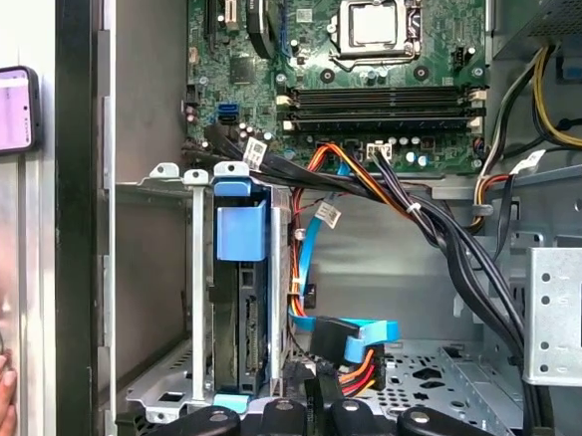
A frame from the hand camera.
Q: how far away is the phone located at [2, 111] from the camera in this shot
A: I'd estimate 363 millimeters.
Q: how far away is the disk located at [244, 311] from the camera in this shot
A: I'd estimate 195 millimeters.
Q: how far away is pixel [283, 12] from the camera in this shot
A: I'd estimate 317 millimeters.
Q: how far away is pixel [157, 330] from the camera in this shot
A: I'd estimate 280 millimeters.
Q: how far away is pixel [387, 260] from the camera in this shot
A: I'd estimate 338 millimeters.
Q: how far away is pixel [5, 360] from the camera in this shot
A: I'd estimate 375 millimeters.
